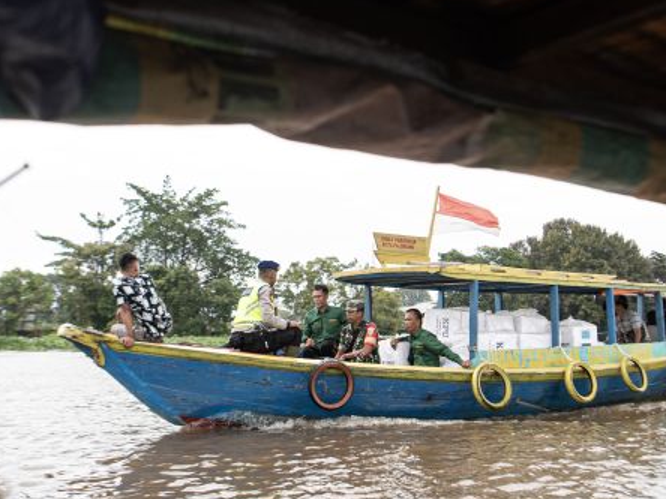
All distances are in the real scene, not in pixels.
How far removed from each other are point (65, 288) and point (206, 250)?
30.4 ft

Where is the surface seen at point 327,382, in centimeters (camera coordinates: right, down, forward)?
(-5, 158, 880)

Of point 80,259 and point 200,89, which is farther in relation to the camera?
point 80,259

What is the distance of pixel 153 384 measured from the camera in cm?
852

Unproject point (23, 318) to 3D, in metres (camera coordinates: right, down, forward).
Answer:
(-17.47, 3.82, 42.64)

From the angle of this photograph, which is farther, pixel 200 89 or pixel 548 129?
pixel 548 129

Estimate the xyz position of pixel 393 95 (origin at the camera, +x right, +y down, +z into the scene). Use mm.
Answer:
(163, -412, 1894)

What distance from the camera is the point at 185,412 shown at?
29.5 feet

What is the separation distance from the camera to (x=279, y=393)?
8.79m

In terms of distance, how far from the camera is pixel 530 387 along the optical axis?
10.3 metres

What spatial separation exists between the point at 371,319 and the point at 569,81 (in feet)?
29.6

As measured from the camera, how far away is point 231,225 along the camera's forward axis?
162ft

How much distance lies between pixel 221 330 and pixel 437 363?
33.4 meters

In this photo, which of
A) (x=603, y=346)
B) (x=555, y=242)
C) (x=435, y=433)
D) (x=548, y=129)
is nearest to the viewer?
(x=548, y=129)

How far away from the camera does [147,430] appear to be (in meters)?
10.6

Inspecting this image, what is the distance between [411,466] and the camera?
7787 millimetres

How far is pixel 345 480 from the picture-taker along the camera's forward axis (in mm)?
7327

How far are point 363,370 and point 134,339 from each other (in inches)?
107

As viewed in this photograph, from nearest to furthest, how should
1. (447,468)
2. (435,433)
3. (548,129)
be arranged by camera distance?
(548,129) → (447,468) → (435,433)

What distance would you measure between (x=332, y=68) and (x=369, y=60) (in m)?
0.15

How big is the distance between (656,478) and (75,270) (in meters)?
39.9

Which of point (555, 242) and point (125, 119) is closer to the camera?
point (125, 119)

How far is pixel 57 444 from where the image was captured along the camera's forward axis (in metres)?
10.1
